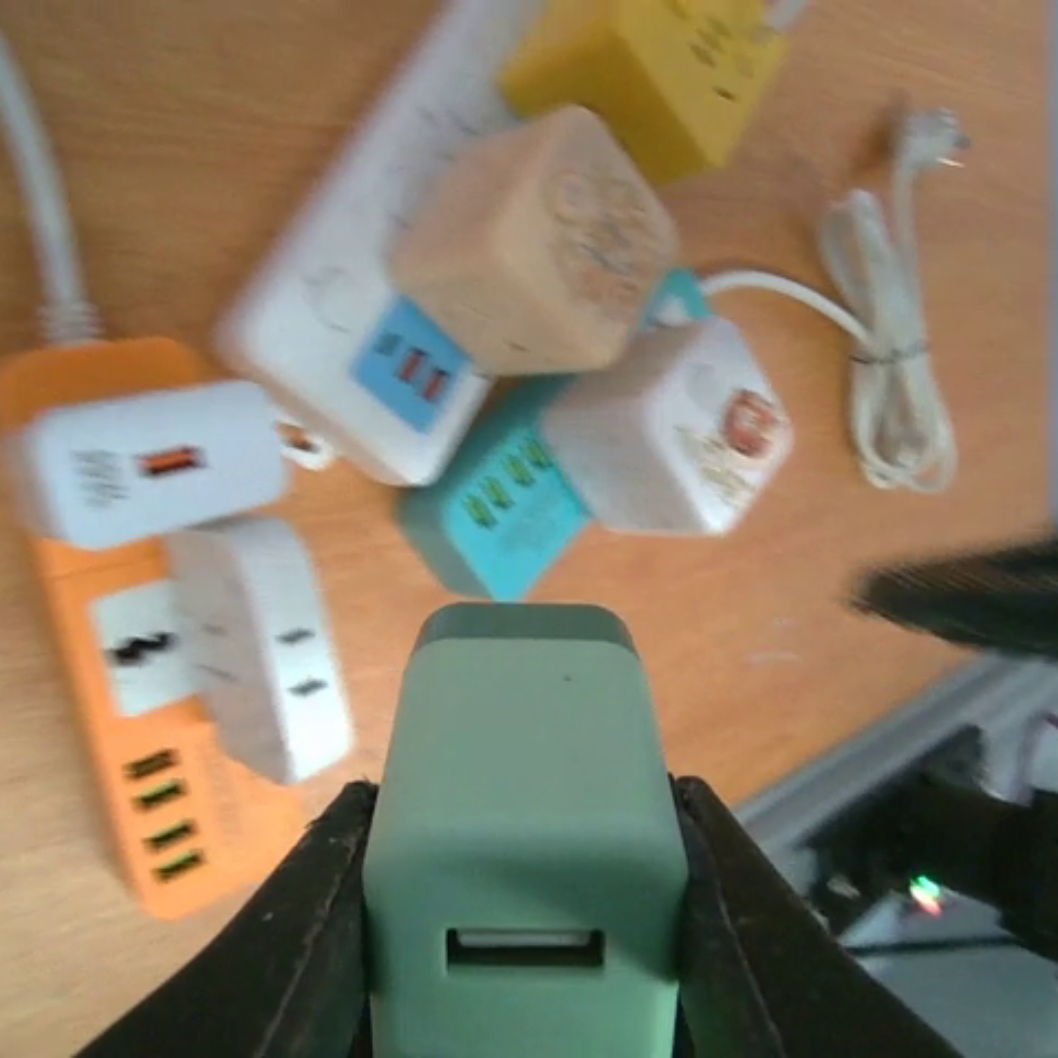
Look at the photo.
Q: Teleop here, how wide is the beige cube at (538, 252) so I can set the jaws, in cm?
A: 7.4 centimeters
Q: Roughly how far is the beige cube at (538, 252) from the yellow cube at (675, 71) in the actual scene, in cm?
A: 8.1 centimeters
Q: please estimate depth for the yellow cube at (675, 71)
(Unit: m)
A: 0.258 meters
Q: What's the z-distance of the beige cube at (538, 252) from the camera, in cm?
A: 23.1 centimeters
